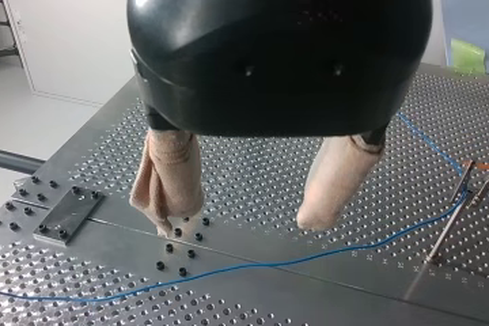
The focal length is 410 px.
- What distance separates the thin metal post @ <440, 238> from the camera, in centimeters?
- 53.3 cm
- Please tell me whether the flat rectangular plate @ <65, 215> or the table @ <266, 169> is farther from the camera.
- The table
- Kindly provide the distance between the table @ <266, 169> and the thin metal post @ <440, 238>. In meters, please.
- 0.277 m
